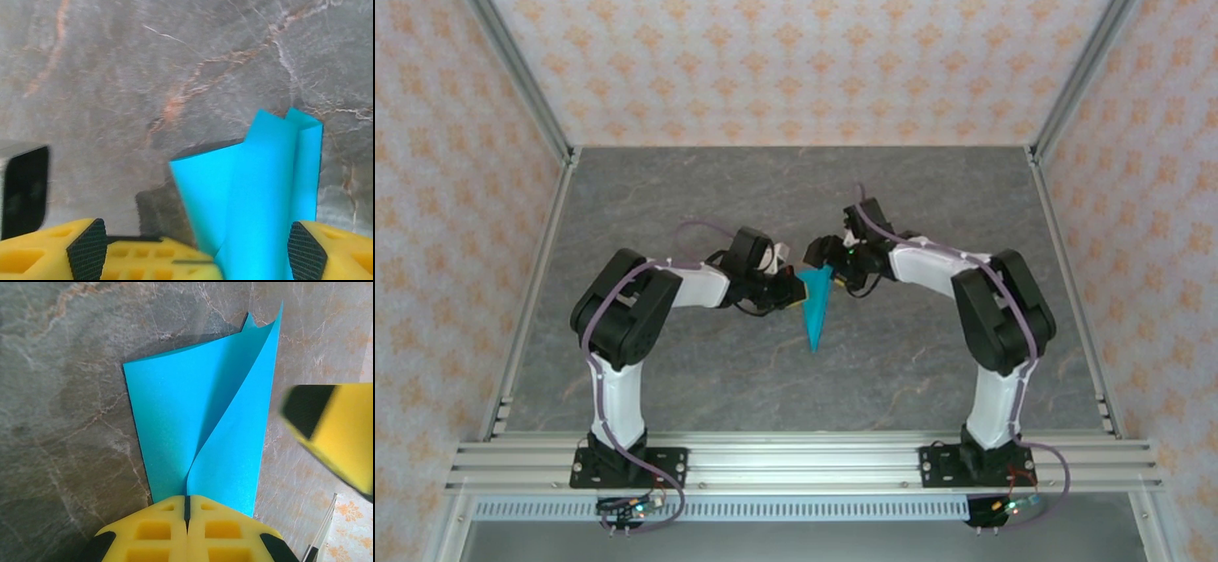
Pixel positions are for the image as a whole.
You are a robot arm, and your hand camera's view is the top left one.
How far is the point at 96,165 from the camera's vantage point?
0.676 ft

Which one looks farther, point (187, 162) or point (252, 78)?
point (187, 162)

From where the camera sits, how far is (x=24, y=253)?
2.92 inches

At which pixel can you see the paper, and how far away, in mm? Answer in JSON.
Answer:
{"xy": [266, 193], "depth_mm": 108}

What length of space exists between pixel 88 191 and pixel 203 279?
124 mm

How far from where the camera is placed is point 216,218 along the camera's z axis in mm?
139

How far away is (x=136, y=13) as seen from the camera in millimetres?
144

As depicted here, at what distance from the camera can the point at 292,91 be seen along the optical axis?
0.102 metres

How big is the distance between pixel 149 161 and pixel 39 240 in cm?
9.2

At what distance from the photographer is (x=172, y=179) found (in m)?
0.156

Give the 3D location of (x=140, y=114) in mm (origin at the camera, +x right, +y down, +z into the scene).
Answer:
(-26, -14, 161)

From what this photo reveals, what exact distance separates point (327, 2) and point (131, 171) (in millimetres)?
137

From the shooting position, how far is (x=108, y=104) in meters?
0.178

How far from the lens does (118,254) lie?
151 millimetres

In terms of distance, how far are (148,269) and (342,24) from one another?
0.128 metres

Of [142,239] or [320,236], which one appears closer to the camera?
[320,236]

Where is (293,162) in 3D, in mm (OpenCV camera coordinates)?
(39, 8, 104)

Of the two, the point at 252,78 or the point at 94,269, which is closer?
the point at 94,269
